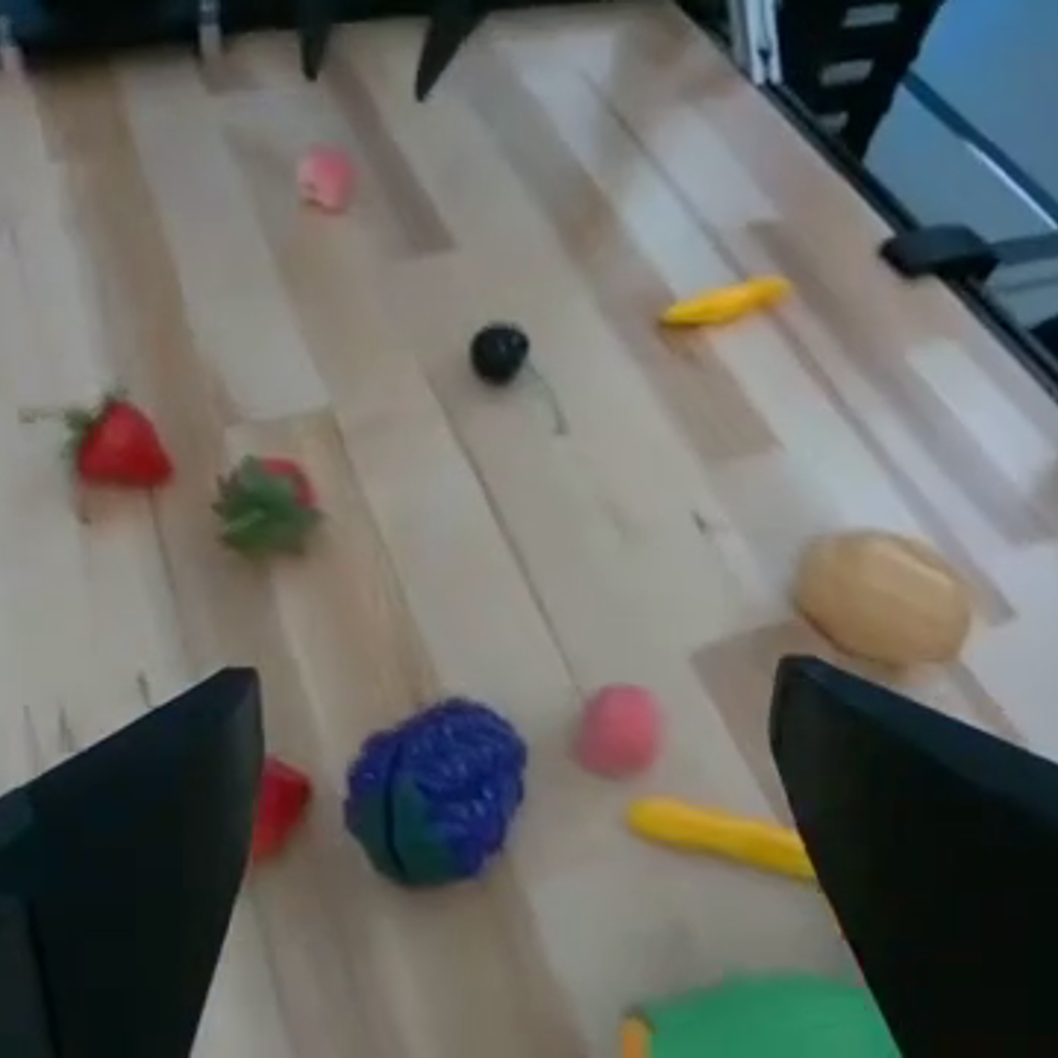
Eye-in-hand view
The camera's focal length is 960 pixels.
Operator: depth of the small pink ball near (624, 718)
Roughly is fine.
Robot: roughly 30 cm
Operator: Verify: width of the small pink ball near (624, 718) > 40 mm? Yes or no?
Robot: no
